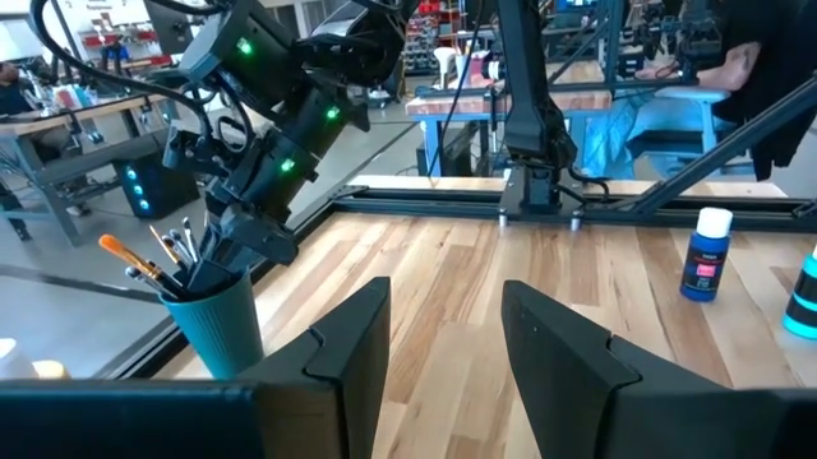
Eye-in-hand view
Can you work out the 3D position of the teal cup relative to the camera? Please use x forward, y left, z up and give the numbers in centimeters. 37.6, 17.6, -7.9
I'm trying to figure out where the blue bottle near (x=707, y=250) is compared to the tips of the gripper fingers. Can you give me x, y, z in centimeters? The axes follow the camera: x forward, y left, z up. 30.8, -29.2, 0.1
